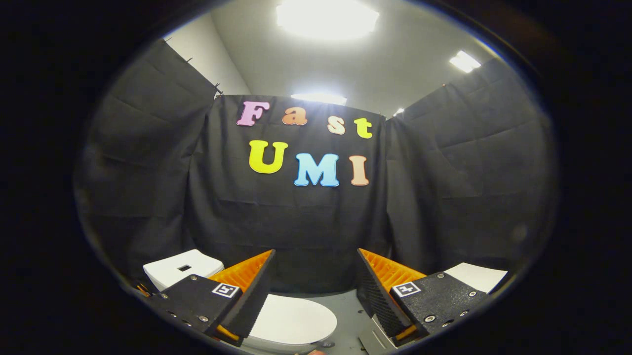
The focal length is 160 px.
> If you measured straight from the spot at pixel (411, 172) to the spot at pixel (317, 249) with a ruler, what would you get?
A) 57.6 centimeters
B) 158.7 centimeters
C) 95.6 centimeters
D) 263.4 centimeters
C)
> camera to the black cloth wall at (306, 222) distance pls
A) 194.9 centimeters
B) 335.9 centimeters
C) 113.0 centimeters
C)
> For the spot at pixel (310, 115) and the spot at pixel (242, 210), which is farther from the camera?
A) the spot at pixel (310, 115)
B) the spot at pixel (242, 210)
A)
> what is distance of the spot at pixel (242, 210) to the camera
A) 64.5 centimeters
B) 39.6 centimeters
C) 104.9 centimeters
C)
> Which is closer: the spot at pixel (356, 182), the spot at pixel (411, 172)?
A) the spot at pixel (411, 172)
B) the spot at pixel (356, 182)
A)
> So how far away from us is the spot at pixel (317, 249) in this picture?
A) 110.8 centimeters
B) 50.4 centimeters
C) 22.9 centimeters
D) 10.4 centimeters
A)
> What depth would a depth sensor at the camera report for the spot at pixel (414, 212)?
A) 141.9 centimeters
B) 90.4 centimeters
B)
